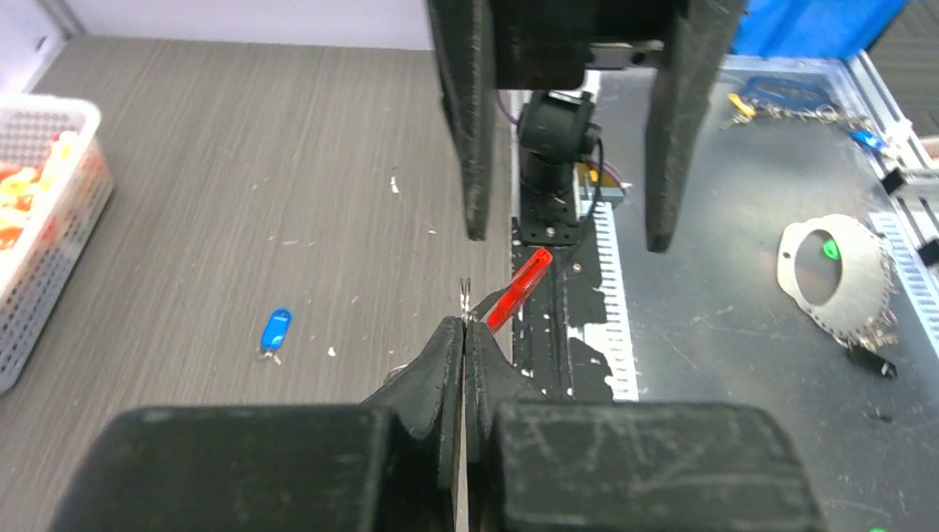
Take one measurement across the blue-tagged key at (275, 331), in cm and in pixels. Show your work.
Real size ≈ 5.4 cm
Edge pixels: (269, 357), (281, 308)
Apparent size = √((281 - 269)² + (357 - 308)²) = 50 px
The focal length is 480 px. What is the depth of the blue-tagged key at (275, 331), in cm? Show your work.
Depth = focal length · real size / apparent size = 480 · 5.4 / 50 = 51.8 cm
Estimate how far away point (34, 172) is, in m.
0.582
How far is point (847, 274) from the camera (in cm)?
56.0
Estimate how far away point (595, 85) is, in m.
0.724
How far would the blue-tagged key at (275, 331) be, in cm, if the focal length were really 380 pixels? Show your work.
Depth = focal length · real size / apparent size = 380 · 5.4 / 50 = 41.0 cm
